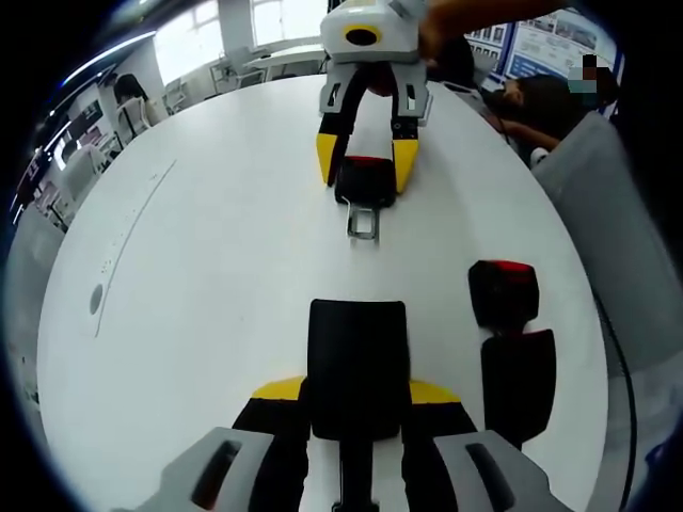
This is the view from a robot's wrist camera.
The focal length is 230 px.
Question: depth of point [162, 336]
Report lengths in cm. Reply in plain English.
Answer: The range from the camera to point [162, 336] is 13.1 cm.

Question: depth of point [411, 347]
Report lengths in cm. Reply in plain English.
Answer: From the viewpoint of this photo, point [411, 347] is 13.3 cm away.

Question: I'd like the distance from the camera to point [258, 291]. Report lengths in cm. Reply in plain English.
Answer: Looking through the camera, point [258, 291] is about 15.1 cm away.

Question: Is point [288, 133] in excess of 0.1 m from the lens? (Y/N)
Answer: Y

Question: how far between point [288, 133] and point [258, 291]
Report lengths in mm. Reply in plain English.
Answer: distance from point [288, 133] to point [258, 291] is roughly 230 mm

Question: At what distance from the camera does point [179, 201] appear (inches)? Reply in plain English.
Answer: The z-distance from the camera to point [179, 201] is 8.0 in.

